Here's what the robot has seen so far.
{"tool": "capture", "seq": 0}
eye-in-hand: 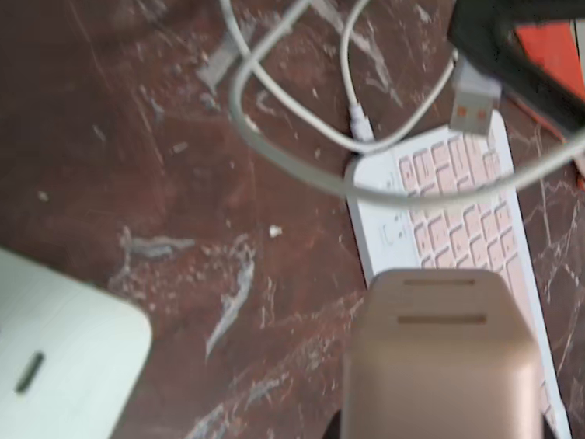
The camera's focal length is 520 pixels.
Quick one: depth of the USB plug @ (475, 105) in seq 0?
144 mm
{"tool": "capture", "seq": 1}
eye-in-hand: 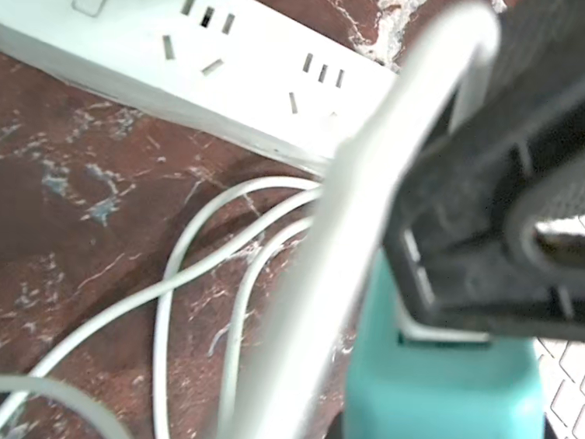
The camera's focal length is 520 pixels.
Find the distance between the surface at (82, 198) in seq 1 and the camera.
188 mm
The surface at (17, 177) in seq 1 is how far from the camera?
183 mm
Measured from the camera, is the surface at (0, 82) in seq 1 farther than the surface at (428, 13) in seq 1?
No
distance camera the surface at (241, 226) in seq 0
210 mm
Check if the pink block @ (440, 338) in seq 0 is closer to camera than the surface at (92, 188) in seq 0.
Yes
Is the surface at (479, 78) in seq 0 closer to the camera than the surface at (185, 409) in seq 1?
Yes
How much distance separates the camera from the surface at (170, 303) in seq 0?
193 mm
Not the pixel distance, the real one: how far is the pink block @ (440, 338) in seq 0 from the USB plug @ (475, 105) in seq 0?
93 mm
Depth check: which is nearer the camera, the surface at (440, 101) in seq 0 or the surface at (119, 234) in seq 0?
The surface at (119, 234) in seq 0
